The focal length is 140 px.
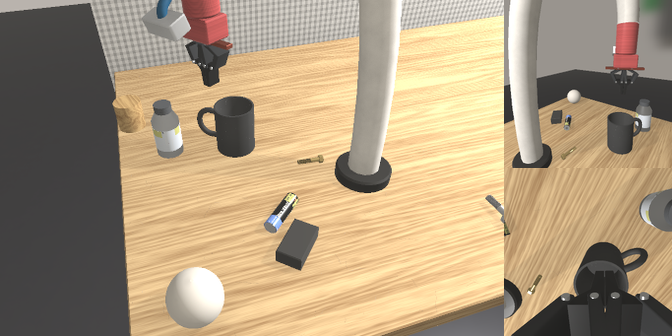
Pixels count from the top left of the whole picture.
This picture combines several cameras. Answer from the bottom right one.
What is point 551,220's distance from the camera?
24.5cm

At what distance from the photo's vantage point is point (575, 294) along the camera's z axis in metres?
0.288

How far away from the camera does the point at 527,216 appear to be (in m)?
0.249

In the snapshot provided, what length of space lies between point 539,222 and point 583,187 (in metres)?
0.095

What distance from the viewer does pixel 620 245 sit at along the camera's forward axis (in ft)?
0.793

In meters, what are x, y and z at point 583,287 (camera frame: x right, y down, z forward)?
(-0.006, 0.051, 0.207)

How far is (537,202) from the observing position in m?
0.239

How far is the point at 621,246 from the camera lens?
0.793 feet

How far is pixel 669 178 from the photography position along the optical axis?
198mm

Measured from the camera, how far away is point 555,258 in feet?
0.878

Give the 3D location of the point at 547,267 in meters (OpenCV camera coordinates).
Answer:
(-0.075, 0.029, 0.276)
